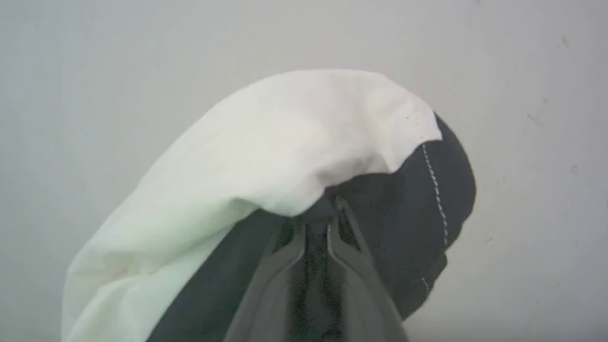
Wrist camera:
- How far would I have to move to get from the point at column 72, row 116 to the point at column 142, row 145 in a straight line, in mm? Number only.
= 106
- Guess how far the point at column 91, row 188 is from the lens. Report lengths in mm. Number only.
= 516
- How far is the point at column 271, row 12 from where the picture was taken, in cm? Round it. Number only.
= 37
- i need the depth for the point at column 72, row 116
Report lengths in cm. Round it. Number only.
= 46
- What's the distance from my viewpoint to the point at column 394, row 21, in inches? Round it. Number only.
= 14
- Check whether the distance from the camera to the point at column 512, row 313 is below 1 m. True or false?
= True
